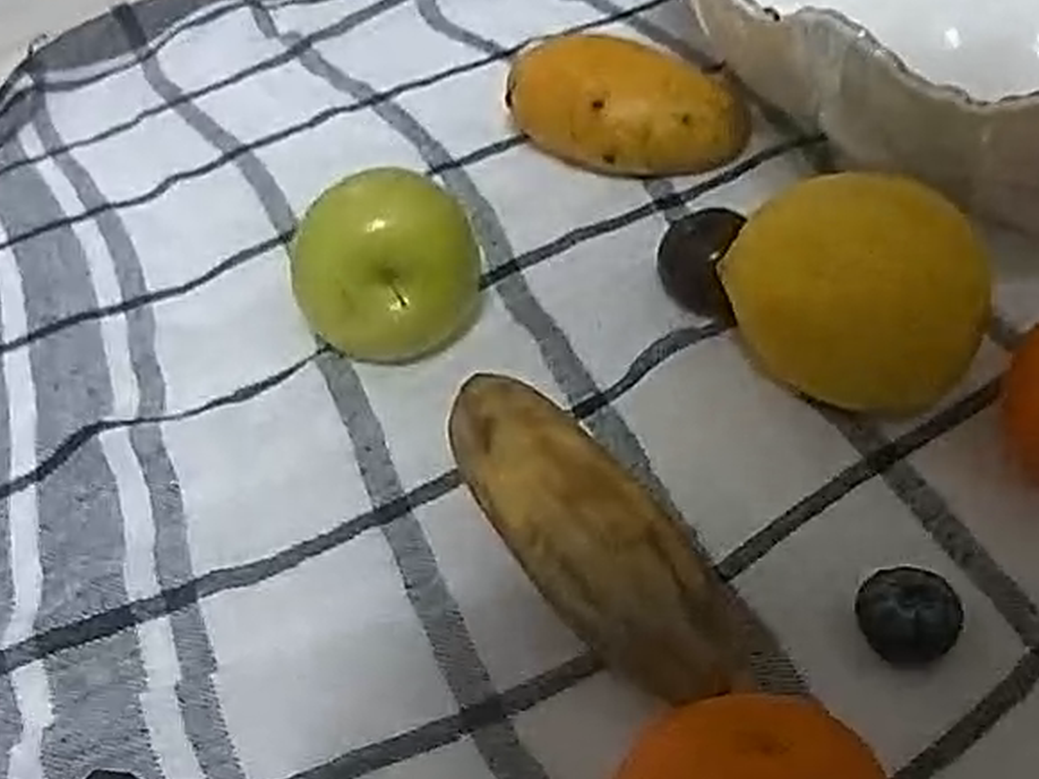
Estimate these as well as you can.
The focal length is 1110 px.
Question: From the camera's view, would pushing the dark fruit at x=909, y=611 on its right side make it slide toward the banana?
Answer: Yes.

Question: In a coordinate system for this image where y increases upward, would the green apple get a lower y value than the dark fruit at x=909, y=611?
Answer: No.

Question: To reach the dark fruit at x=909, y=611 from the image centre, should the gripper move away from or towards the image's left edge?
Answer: Away from.

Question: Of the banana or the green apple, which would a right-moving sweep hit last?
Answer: The banana.

